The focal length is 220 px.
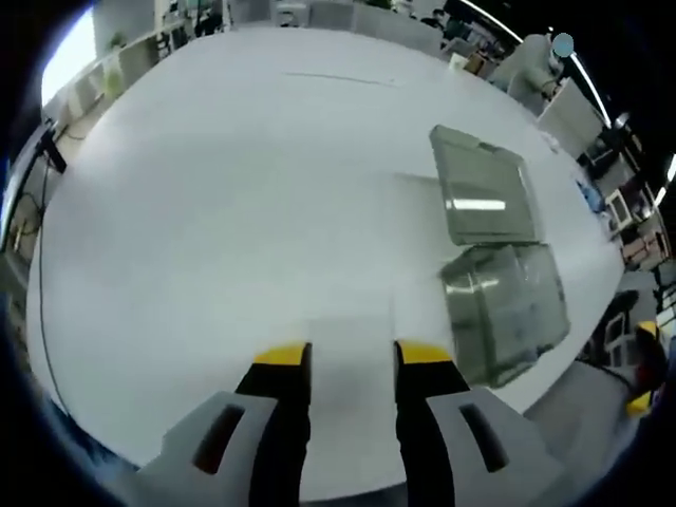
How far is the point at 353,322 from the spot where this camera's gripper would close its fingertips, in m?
0.041

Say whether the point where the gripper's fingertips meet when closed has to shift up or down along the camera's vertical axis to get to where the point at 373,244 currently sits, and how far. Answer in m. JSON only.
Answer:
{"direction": "up", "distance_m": 0.052}

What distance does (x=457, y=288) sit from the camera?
0.561 ft

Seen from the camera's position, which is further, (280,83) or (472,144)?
(280,83)

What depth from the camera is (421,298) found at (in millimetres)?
184

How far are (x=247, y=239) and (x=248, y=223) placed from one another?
0.050 feet

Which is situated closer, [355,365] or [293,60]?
[355,365]

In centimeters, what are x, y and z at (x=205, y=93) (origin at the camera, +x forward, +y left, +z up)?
(26.1, 24.4, 26.3)

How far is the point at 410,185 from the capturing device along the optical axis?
0.241 metres

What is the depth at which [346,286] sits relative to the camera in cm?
17.6

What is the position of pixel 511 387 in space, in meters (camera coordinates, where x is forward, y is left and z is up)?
(0.158, -0.178, -0.153)

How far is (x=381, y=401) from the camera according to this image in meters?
0.140

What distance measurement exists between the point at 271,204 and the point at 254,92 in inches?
9.38

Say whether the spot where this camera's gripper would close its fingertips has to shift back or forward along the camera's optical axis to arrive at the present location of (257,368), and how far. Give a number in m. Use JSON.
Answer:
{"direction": "back", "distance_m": 0.046}

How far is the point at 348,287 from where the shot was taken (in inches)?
6.91

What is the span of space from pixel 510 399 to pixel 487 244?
17.8cm

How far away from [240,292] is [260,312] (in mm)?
22

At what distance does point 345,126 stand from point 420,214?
154 millimetres

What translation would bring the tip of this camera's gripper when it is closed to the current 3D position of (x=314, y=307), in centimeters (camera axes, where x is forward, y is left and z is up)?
(3.9, 2.2, 0.5)

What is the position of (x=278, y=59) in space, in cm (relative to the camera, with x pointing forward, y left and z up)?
(35.8, 15.5, 42.0)

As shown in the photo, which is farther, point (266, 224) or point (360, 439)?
point (266, 224)

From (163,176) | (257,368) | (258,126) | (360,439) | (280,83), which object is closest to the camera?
(257,368)

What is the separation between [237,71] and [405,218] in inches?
17.35

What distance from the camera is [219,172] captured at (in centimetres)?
19.7

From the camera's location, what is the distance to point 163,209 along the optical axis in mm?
166

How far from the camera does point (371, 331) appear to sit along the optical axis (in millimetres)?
164

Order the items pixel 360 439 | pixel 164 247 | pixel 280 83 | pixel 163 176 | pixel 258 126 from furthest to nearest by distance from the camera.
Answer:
pixel 280 83 > pixel 258 126 > pixel 163 176 > pixel 164 247 > pixel 360 439
